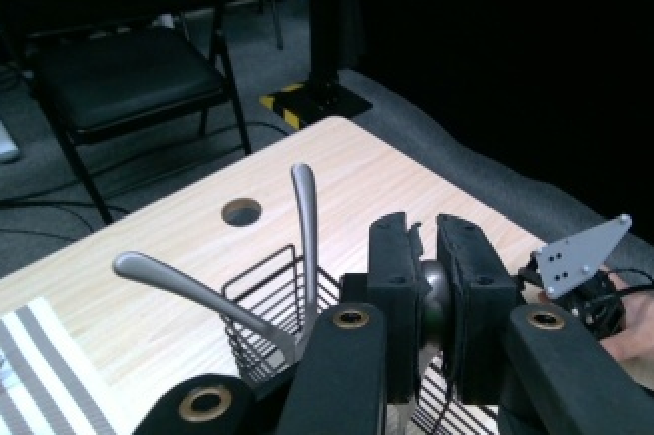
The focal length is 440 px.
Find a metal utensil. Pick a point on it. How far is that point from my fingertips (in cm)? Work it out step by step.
Where the fingertips would meet: pixel (424, 259), depth ≈ 11.4 cm
Metal utensil: pixel (137, 265), depth ≈ 26.9 cm
Ahead = object depth - fingertip depth = 26.9 - 11.4 = 15.5 cm
Right of the fingertips ≈ -16.5 cm
Down from the fingertips ≈ 1.4 cm
Total distance = sqrt(ahead^2 + right^2 + down^2) = sqrt(15.5^2 + (-16.5)^2 + 1.4^2) = 22.7 cm
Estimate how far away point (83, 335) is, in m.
0.419
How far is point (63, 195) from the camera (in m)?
1.398
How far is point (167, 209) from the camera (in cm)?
54.3
